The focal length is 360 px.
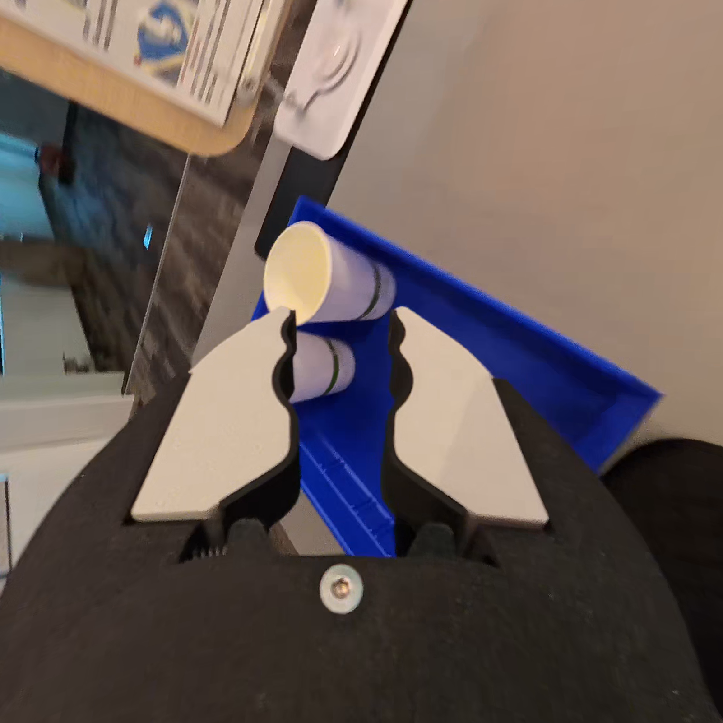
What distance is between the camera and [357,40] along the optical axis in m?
0.39

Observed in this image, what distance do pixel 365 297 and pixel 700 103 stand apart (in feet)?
0.84

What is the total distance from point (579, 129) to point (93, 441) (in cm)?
369.4

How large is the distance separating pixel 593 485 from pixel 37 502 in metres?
3.36

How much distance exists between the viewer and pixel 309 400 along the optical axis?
1.359 feet

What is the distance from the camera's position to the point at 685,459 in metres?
0.23

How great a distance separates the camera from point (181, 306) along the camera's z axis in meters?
2.41

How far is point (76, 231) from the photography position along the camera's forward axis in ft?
15.06

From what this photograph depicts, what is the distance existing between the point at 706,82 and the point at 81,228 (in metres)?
5.92

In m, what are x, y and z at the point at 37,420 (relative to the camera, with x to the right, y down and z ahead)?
(-2.359, 0.411, 2.578)

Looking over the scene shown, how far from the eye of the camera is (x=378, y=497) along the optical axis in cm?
33.8

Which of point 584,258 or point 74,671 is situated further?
point 584,258

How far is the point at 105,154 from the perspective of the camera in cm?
377.7

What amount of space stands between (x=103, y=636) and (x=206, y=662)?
13 millimetres

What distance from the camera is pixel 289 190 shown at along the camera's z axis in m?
0.49

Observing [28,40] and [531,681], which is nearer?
[531,681]

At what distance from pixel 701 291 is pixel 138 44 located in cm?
45.6

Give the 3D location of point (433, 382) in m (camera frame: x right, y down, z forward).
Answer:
(0.018, 0.004, 0.094)

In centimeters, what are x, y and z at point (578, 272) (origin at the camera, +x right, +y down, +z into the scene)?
(16.0, -6.8, 27.1)

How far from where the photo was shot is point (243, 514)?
0.07 metres
